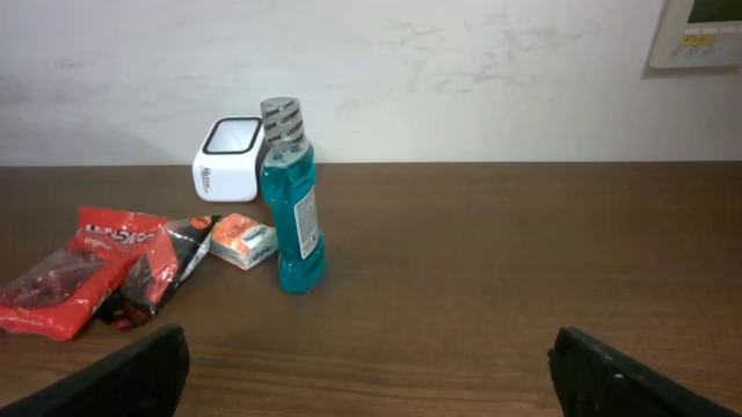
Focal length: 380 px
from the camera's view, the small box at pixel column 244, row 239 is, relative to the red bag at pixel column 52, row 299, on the right.
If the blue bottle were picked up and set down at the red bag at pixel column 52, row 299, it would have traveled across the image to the left.
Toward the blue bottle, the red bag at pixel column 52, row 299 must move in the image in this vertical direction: up.
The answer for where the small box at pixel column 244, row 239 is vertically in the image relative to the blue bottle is down.
